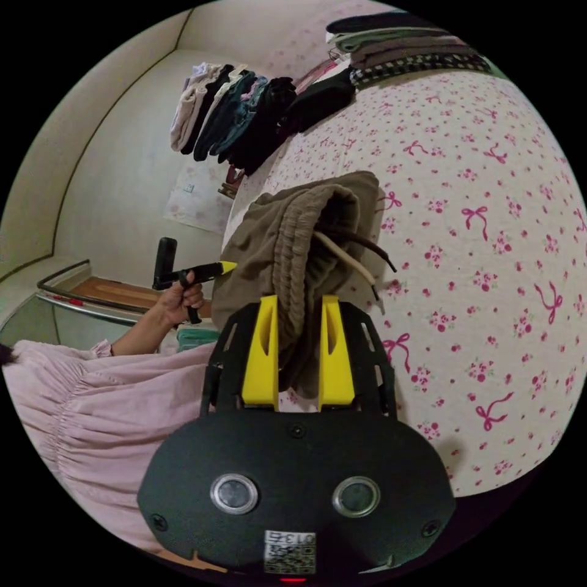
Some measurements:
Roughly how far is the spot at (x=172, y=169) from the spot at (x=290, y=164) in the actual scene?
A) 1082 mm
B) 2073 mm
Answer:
B
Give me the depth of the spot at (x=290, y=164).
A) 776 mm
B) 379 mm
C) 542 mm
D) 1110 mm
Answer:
B
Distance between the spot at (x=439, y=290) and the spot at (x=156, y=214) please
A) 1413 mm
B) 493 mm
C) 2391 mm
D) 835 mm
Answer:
C
